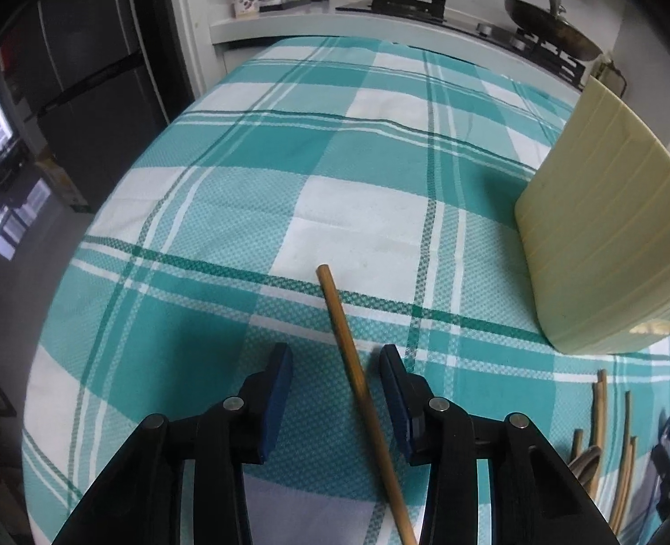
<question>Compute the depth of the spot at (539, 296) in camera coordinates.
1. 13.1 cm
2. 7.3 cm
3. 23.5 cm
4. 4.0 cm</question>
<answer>1. 13.1 cm</answer>
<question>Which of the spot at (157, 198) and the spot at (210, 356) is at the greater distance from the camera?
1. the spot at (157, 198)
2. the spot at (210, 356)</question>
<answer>1. the spot at (157, 198)</answer>
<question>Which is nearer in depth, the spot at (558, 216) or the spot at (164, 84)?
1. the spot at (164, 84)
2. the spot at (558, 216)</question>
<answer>2. the spot at (558, 216)</answer>
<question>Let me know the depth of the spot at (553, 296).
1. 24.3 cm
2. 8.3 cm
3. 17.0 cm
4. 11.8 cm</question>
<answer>4. 11.8 cm</answer>
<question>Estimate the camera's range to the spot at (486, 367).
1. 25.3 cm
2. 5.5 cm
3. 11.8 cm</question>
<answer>3. 11.8 cm</answer>
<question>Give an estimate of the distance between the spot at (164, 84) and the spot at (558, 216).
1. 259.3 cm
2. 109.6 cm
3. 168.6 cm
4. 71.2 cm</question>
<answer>4. 71.2 cm</answer>
